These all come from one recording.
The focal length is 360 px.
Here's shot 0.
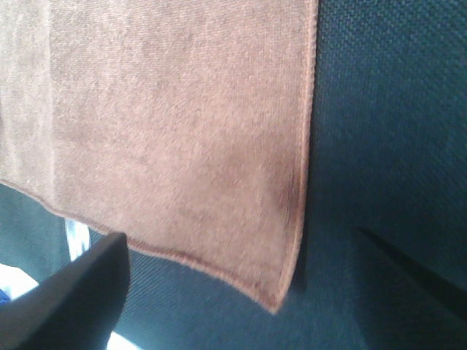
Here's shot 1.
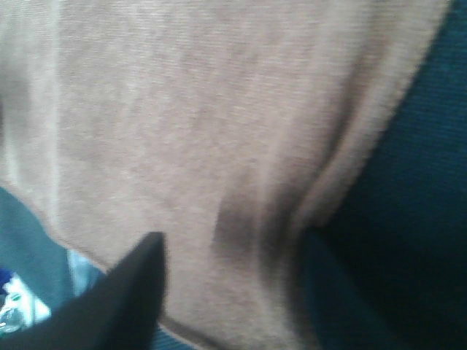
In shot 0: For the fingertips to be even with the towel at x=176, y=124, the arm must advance 3.3 inches.
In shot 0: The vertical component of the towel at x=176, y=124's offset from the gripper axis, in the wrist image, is 0.9 inches up.
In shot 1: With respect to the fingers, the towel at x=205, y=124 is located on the left.
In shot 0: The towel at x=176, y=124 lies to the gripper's left.
